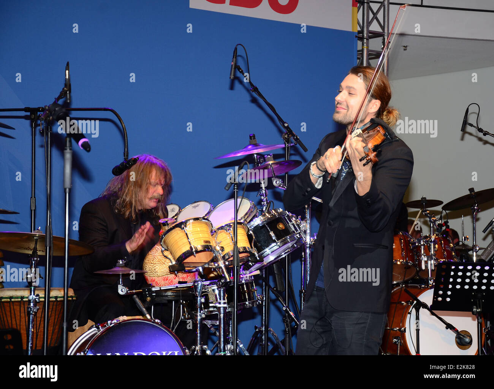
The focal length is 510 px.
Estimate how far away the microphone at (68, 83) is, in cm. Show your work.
Opposite edges: (68, 61), (68, 105)
Actual size across the line of sight ≈ 24.7 cm
Size in the image = 105 - 61 = 44 px
Distance = focal length · actual size / size in the image = 510 · 24.7 / 44 = 286.3 cm
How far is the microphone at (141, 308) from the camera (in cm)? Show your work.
Opposite edges: (133, 295), (149, 319)
Actual size across the line of sight ≈ 19.3 cm
Size in the image = √((149 - 133)² + (319 - 295)²) = 29 px
Distance = focal length · actual size / size in the image = 510 · 19.3 / 29 = 339.4 cm
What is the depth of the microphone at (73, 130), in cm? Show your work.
Opposite edges: (51, 104), (90, 149)
Actual size across the line of sight ≈ 30.4 cm
Size in the image = √((90 - 51)² + (149 - 104)²) = 60 px
Distance = focal length · actual size / size in the image = 510 · 30.4 / 60 = 258.4 cm
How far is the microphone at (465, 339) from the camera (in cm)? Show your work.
Opposite edges: (455, 338), (472, 338)
Actual size across the line of sight ≈ 15.5 cm
Size in the image = 472 - 455 = 17 px
Distance = focal length · actual size / size in the image = 510 · 15.5 / 17 = 465.0 cm
